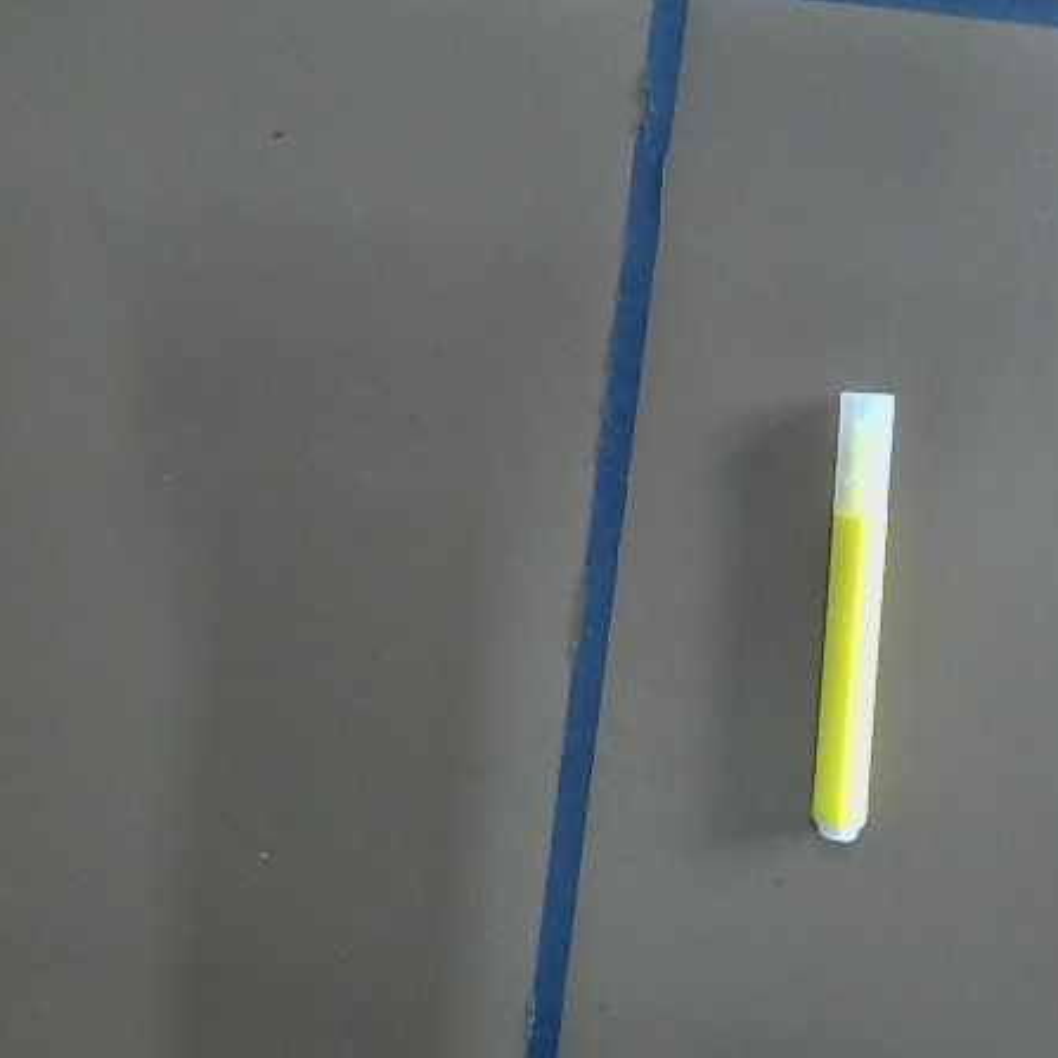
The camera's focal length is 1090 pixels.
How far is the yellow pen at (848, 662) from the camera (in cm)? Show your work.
Actual span ≈ 13.3 cm
Opposite edges: (837, 841), (867, 393)
Span in pixels = √((867 - 837)² + (841 - 393)²) = 449 px
Distance from the camera = focal length · actual span / span in pixels = 1090 · 13.3 / 449 = 32.3 cm
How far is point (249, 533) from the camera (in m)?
0.33
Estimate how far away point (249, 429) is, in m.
0.33
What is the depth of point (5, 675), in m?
0.33
